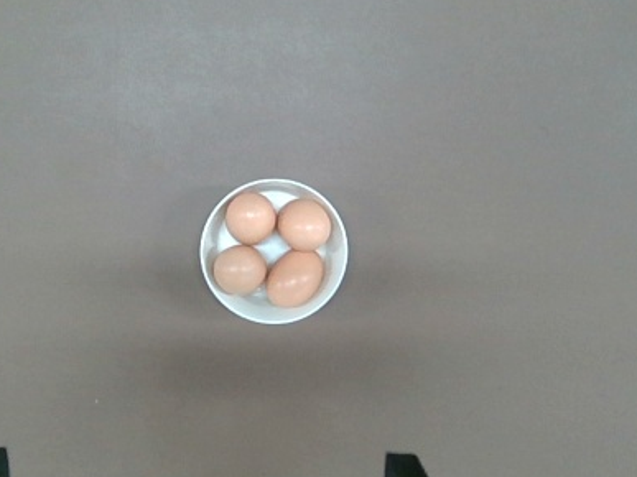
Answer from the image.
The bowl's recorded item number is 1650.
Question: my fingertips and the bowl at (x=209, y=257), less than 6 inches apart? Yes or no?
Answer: no

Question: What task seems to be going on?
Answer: It looks like a gripper may be about to pick up or move the eggs or their bowl, though no contact has been made yet.

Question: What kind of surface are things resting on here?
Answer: They are on a plain, smooth-looking grey-brown surface.

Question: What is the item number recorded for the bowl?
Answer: The bowl's item number is 1650.

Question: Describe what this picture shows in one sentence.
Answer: A round white bowl holding four brown eggs sits on a plain grey-brown surface, with dark tips just visible at the bottom edge of the view.

